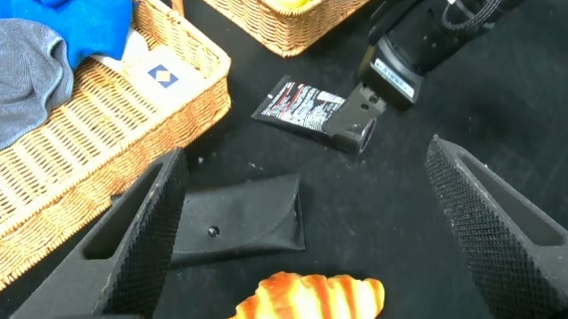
How far is it from the spot at pixel (430,219) over to the spot at pixel (42,154), in centimeters? Answer: 40.2 cm
Measure the spot at pixel (92,173) to the spot at pixel (447,64), straight line. Report lengths in centimeters. Answer: 45.5 cm
how far behind the spot at pixel (101,317), depth-wise, is the spot at pixel (430,219), in centimeters? Answer: 27.8 cm
Please compare the spot at pixel (42,154) and the spot at pixel (302,45) and say which is nearer to the camera. Answer: the spot at pixel (42,154)
Could you estimate how far the spot at pixel (92,173) is from the camera, in centimeters? Answer: 26.2 cm
As seen in the photo, which lies farther from the camera: the spot at pixel (401,39) or the spot at pixel (447,64)? Answer: the spot at pixel (447,64)
